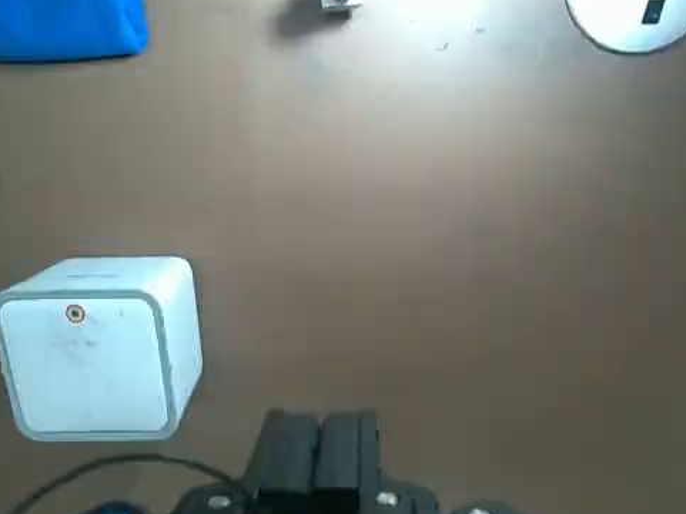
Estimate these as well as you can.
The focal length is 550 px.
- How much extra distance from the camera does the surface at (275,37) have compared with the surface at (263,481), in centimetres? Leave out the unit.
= 41.0
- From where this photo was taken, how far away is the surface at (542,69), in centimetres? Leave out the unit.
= 51.9
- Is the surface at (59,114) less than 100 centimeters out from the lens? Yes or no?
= Yes
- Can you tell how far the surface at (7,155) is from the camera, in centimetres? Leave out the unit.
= 55.2
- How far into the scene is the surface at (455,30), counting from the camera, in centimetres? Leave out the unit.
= 51.1
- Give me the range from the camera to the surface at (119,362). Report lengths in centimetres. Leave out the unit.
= 48.1
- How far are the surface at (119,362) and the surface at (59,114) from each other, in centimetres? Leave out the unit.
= 25.0
